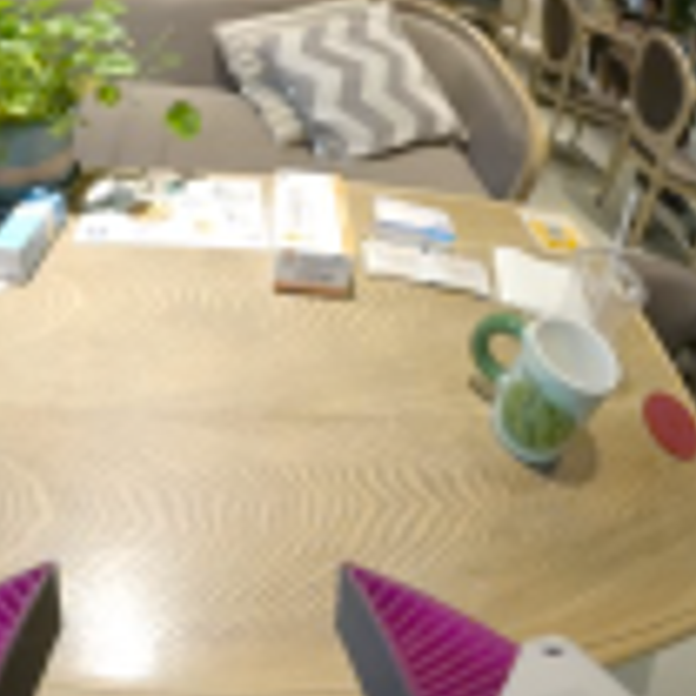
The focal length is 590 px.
Point to the round light wooden table, then give the depth in centimetres.
<157, 465>, 40.2 centimeters
Please verify whether the lens is less than 20 centimeters from the spot at pixel <465, 418>. Write 1 for yes and 0 for no.
0
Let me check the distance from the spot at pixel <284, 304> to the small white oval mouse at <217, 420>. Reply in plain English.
The camera can't see the small white oval mouse from here.
i need the depth for the striped cushion at <331, 76>
Reply in plain English.
The striped cushion at <331, 76> sits about 126.1 centimeters away.
Can you estimate how far the spot at pixel <157, 10> is from the spot at pixel <90, 157>? Reply in plain English.
~53.6 centimeters
How far away does the potted green plant at <10, 76> sit from the point where this was shot? Reply in plain English.
Around 46.2 centimeters.
